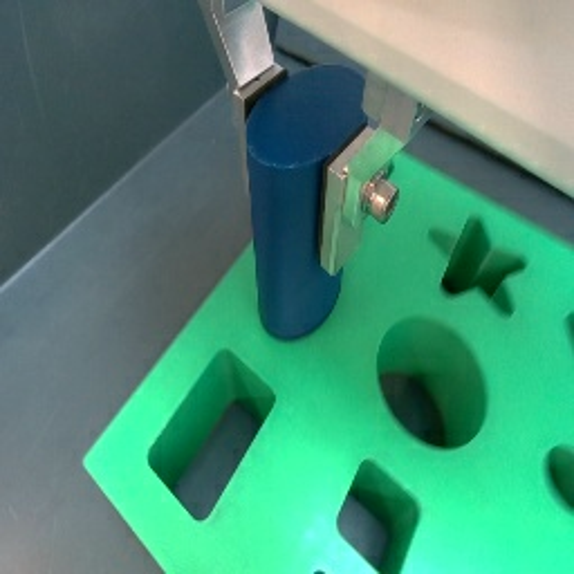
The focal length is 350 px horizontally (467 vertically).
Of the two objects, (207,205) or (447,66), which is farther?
(207,205)

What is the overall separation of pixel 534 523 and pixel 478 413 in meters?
0.039

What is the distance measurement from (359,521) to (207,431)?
91 mm

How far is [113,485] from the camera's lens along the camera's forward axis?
14.5cm

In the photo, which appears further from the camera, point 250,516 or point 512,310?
point 512,310

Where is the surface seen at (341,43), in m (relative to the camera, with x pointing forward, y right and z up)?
(0.085, 0.015, 0.045)

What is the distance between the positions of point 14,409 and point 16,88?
0.488 feet

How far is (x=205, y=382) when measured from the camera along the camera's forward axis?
17.5cm

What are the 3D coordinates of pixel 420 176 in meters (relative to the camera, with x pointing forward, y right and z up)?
(0.236, 0.095, 0.056)

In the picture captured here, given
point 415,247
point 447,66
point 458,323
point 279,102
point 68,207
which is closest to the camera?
point 447,66

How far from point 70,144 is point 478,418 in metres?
0.292

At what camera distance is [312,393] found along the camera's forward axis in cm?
16.5

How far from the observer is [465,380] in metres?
0.184

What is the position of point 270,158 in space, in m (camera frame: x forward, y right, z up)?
(0.110, -0.003, 0.030)

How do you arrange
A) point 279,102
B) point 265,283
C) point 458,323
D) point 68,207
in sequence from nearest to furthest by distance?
point 279,102 < point 265,283 < point 458,323 < point 68,207

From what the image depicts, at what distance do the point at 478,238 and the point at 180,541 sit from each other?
0.211 metres

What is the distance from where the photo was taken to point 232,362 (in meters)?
0.182

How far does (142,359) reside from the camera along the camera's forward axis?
0.224 meters

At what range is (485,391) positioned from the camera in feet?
0.552

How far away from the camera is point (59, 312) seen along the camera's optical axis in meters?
0.238

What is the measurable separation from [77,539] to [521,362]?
0.775 feet

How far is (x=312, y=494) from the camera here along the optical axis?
14.5cm

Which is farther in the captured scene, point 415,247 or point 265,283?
point 415,247
